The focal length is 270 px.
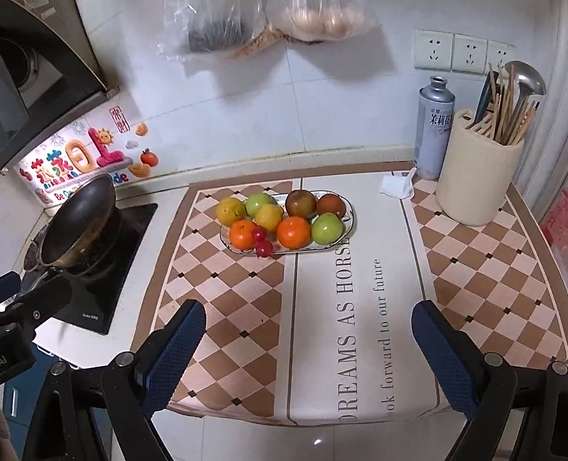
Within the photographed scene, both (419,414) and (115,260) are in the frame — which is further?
(115,260)

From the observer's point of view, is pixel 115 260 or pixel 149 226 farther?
pixel 149 226

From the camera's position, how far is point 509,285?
0.360 m

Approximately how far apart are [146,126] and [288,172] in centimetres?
40.7

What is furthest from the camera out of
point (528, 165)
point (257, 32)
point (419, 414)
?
point (528, 165)

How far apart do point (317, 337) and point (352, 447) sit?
827 millimetres

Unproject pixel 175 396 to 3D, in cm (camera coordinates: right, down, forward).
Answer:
(-19.6, 28.8, 37.7)

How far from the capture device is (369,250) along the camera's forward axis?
48.8 cm

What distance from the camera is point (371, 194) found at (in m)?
0.577

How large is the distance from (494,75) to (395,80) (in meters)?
0.220

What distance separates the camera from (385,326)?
389 millimetres

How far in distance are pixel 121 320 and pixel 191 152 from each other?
0.460 meters

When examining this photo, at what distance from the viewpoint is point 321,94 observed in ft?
1.732

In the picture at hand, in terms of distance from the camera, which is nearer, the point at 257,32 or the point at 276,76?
the point at 257,32

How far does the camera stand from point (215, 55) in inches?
15.64

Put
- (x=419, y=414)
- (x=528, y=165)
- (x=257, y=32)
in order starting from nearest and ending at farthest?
(x=419, y=414), (x=257, y=32), (x=528, y=165)

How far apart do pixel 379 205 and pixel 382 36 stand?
0.363m

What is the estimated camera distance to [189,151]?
673 mm

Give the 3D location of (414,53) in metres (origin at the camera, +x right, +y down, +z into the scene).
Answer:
(0.259, -0.368, 0.415)

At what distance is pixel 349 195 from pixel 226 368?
43.7 centimetres

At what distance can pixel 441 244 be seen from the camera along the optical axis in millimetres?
456

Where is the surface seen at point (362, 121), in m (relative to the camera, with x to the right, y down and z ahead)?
(0.180, -0.255, 0.570)

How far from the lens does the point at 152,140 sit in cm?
64.4
